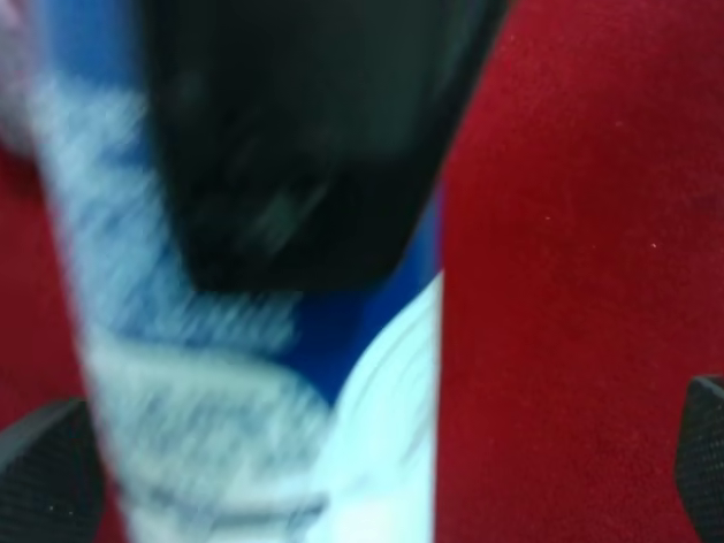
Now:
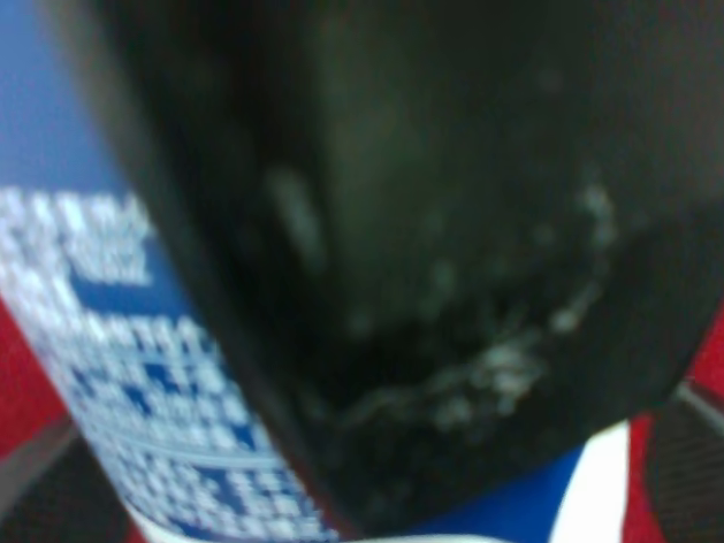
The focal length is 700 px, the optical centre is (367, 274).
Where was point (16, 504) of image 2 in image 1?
on the gripper
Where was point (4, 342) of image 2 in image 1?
[28, 351]
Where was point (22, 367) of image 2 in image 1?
[43, 376]
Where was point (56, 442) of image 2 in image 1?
on the gripper
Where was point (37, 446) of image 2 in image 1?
on the gripper
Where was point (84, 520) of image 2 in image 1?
on the gripper
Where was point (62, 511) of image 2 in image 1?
on the gripper
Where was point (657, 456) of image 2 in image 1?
on the gripper
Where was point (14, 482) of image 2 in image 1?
on the gripper
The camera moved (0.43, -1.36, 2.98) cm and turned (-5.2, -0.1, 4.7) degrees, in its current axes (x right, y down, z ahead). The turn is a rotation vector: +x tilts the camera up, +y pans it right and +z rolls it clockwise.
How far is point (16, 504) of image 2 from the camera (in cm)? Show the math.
Same point in image 1: it moves with the camera, so can't triangulate
Depth by eye ≈ 8.5 cm
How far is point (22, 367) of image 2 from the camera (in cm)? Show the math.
Same point in image 1: (43, 376)
Lens distortion: small
With the camera's turn undone = (43, 376) rotated by (5.2, 0.1, -4.7) degrees = (55, 338)
Parallax in x = 55 − 22 = 33 px
Pixels from centre = 55 − 367 = -312 px
Depth = (focal length × move right − pixels from centre × move ahead) ÷ parallax = (700 × 0.43 − (-312) × 2.98) ÷ 33 = (301 − (-929.76)) ÷ 33 = 1230.76 ÷ 33 = 37.3 cm
